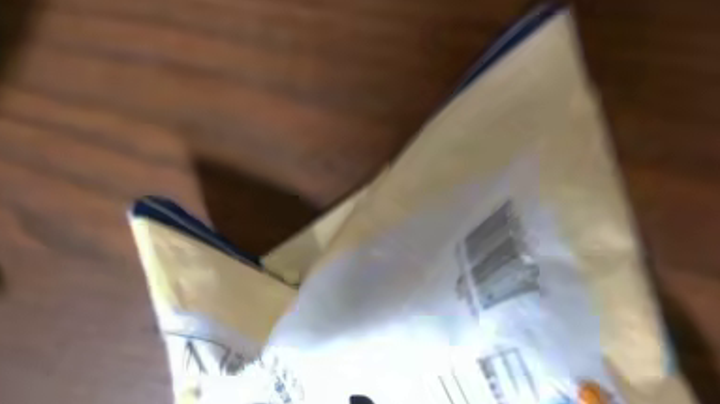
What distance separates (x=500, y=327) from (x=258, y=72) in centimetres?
10.0

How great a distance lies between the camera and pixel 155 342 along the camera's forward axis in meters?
0.18

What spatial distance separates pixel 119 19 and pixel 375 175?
90 mm

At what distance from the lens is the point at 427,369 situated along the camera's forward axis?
0.562 ft

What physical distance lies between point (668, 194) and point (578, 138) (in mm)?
29

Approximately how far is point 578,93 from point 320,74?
7.1 cm

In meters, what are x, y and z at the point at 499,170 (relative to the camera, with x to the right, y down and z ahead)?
(0.038, -0.009, 0.175)

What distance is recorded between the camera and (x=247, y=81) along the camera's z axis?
0.18 m

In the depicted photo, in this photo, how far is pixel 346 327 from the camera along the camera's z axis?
0.17 meters

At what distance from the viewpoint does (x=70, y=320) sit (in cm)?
18.0

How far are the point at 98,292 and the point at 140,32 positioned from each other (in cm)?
8.0

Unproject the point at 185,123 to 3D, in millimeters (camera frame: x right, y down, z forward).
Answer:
(-52, -24, 179)

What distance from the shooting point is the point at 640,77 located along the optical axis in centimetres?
17.6

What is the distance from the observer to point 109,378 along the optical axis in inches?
7.08

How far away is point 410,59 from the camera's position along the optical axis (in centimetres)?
17.7

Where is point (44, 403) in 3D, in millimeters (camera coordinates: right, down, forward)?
(-100, 64, 180)

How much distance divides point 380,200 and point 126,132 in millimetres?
79

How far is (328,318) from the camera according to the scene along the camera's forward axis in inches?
6.63
